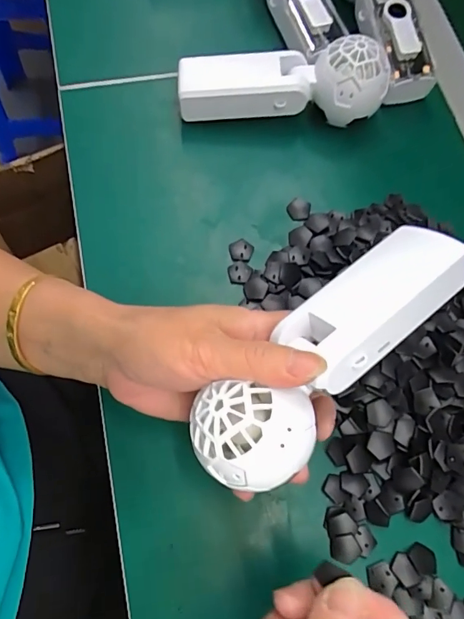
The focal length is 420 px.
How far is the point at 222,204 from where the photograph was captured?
0.36 metres

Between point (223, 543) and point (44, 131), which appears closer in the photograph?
point (223, 543)

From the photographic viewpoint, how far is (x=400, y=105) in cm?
40.6

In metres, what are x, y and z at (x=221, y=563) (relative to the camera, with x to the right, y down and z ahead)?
(-0.007, 0.163, 0.253)

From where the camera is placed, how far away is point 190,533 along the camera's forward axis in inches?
10.20

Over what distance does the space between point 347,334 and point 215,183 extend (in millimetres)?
213

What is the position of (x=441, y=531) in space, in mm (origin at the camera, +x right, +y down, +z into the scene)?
(138, 147, 265)

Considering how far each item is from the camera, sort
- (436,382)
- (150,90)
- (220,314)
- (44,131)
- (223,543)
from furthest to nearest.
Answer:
(44,131) > (150,90) > (436,382) > (223,543) > (220,314)

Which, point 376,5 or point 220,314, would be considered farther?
point 376,5

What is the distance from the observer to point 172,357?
197mm

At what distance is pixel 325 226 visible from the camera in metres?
0.35

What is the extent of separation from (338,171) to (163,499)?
302mm

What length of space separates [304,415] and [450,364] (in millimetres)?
155

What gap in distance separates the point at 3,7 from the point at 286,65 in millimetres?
899

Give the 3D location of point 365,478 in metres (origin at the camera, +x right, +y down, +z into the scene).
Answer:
(0.090, 0.114, 0.274)

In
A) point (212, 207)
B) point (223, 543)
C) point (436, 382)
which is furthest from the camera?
point (212, 207)

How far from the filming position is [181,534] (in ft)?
0.84

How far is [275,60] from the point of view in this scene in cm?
36.9

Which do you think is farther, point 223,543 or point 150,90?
point 150,90

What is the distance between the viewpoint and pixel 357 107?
0.36 meters

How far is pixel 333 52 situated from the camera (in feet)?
1.18

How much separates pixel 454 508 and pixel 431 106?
345 mm

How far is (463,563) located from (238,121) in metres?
0.38
